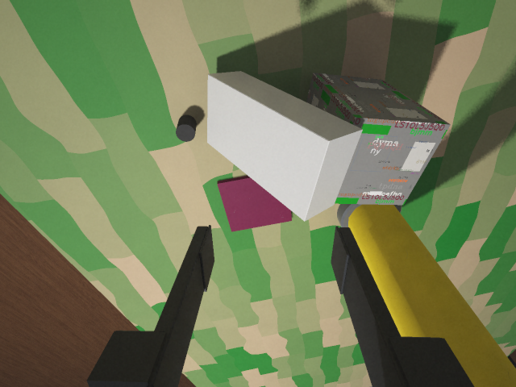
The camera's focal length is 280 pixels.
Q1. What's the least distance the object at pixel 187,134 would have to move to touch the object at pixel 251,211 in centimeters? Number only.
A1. 7.5

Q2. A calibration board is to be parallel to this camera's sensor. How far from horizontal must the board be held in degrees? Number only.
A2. 39

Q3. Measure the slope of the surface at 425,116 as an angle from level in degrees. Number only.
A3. 90

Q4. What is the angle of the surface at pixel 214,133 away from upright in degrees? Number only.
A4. 33

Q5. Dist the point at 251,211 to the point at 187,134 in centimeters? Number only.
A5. 14.8

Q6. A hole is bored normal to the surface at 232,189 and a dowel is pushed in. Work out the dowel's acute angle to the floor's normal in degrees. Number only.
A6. 0

